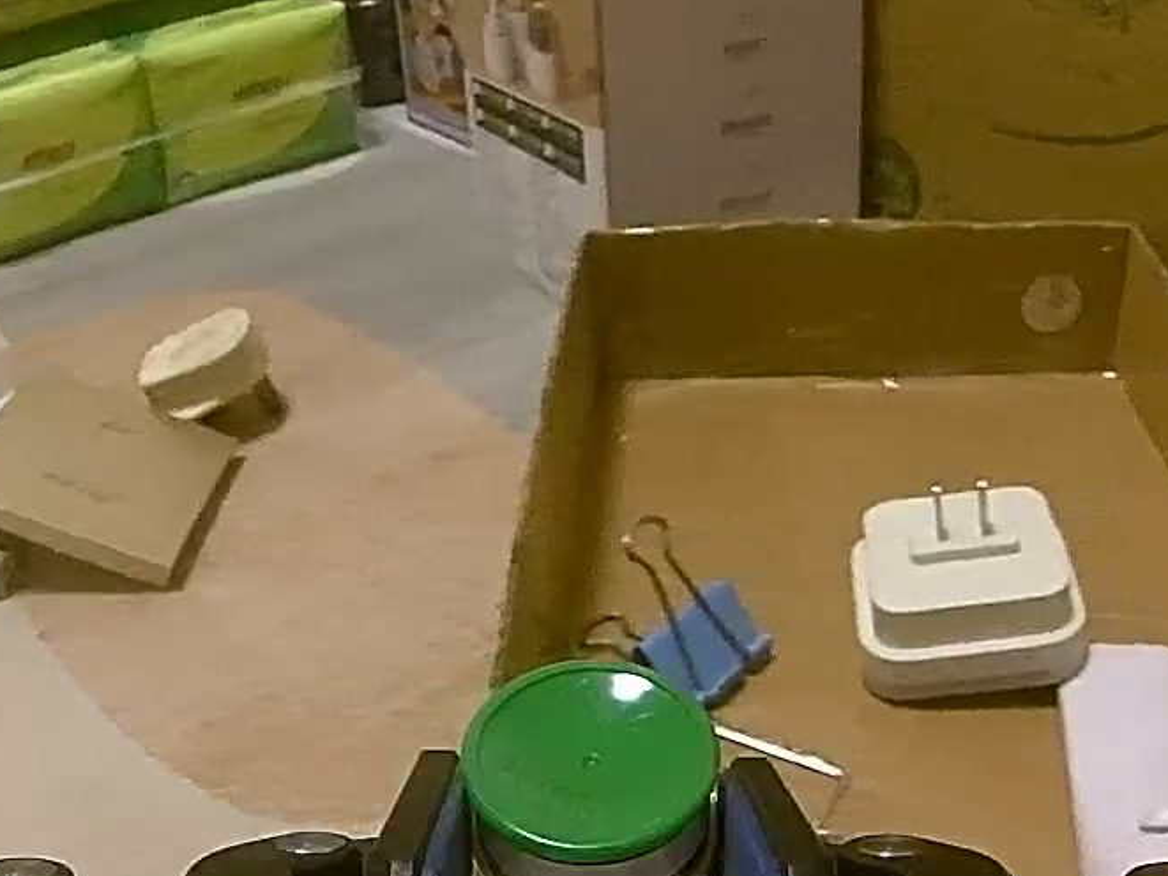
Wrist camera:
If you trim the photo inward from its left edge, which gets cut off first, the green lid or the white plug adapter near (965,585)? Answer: the green lid
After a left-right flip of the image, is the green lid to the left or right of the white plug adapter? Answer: right
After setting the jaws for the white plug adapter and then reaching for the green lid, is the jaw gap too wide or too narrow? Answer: too wide
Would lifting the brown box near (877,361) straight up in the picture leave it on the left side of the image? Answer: no
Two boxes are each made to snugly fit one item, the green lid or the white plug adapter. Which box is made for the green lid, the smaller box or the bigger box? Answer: the smaller box
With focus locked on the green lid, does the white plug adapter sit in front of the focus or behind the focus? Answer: behind the focus
